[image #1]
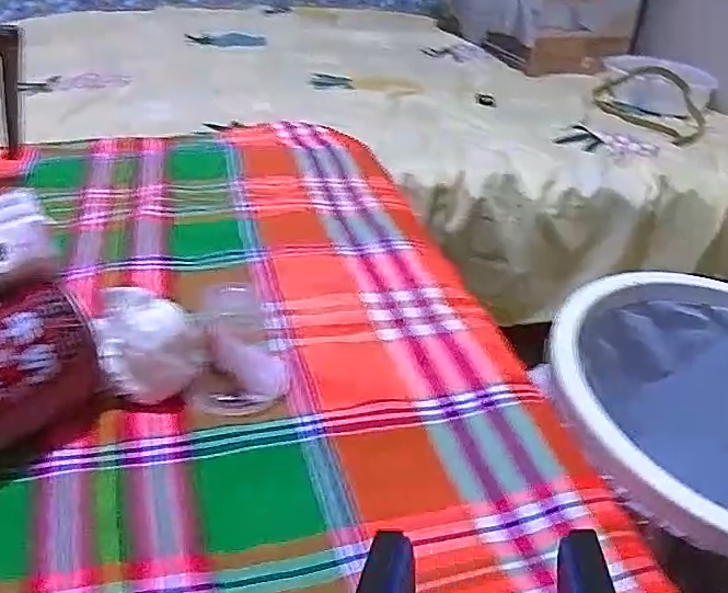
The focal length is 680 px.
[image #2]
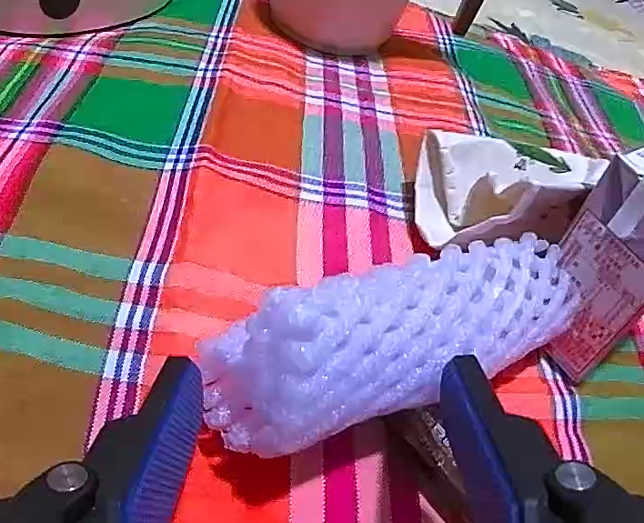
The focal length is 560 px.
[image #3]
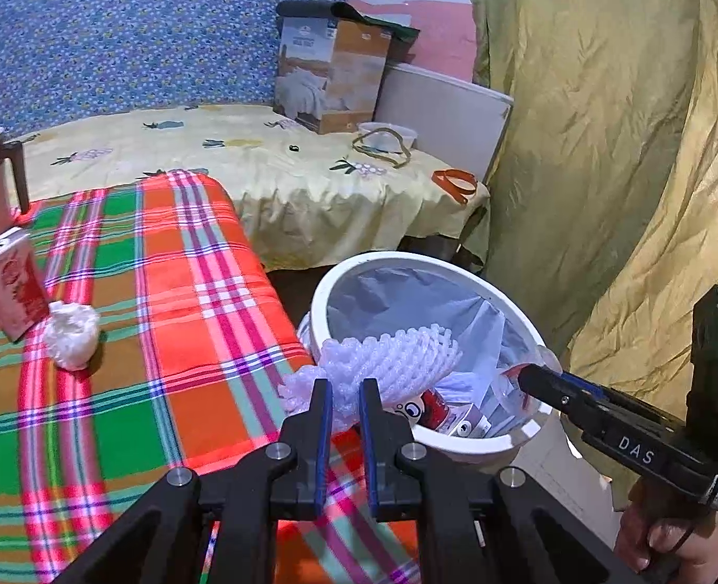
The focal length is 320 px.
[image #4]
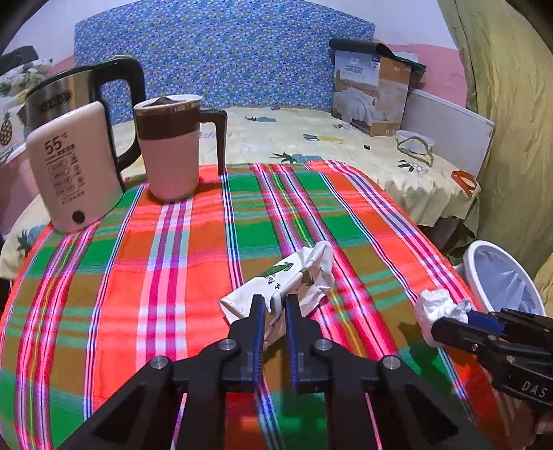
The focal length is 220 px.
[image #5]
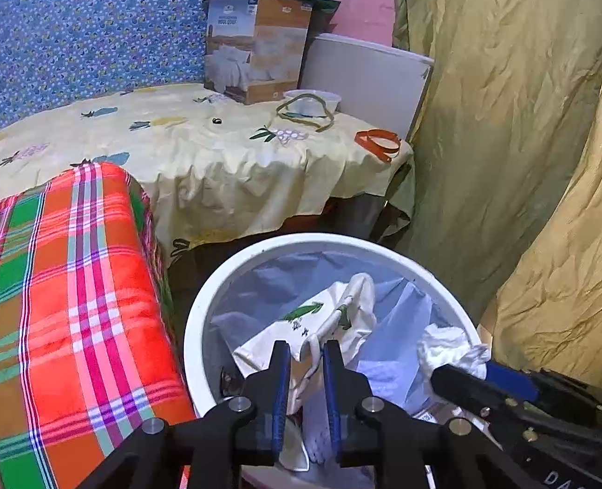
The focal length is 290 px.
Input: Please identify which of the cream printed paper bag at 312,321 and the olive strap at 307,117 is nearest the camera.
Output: The cream printed paper bag
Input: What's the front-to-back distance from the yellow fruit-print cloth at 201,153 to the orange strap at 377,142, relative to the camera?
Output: 10.8 inches
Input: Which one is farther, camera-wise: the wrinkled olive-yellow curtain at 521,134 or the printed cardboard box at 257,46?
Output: The printed cardboard box
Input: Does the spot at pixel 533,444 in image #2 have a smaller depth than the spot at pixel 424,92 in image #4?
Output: Yes
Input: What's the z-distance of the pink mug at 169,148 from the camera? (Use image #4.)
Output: 8.9 inches
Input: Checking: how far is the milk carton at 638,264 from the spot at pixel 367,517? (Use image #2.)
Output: 3.9 inches
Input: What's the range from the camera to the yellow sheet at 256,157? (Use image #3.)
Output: 29.0 inches
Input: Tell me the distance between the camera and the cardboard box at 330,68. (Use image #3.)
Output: 39.0 inches
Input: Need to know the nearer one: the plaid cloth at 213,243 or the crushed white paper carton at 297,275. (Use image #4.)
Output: The crushed white paper carton
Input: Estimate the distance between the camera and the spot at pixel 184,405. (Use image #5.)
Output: 5.4 inches
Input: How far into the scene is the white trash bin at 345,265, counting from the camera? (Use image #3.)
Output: 12.4 inches
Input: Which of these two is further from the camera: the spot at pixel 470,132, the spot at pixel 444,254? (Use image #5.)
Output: The spot at pixel 444,254
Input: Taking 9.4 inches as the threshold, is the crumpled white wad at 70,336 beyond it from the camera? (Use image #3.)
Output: No
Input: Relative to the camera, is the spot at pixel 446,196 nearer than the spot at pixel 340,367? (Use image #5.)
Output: No
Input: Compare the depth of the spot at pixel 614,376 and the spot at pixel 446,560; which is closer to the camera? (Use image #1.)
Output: The spot at pixel 446,560
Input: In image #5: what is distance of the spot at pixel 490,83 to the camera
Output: 23.9 inches
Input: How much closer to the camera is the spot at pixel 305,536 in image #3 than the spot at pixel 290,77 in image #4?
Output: 41.1 inches
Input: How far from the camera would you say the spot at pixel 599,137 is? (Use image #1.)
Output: 34.2 inches
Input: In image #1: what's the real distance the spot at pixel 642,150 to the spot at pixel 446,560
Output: 33.0 inches
